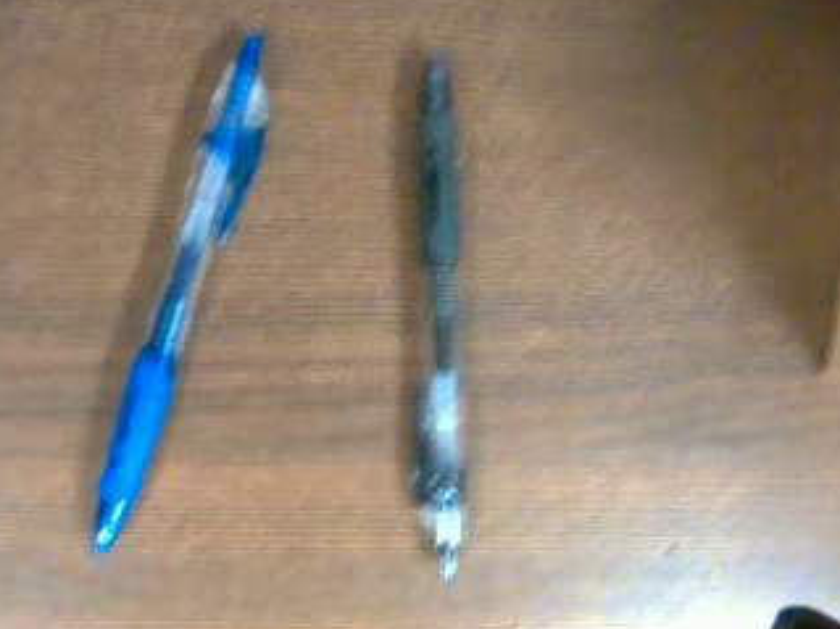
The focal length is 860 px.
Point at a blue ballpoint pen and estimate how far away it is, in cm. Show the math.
Pixel: (233, 146)
Opposite edges: (109, 549), (263, 45)
Apparent size = √((263 − 109)² + (549 − 45)²) = 527 px
Real size ≈ 14.1 cm
Distance from the camera = focal length × real size ÷ apparent size = 860 × 14.1 ÷ 527 = 23.0 cm
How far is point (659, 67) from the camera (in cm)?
24.6
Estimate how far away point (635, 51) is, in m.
0.245
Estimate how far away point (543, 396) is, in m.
0.248
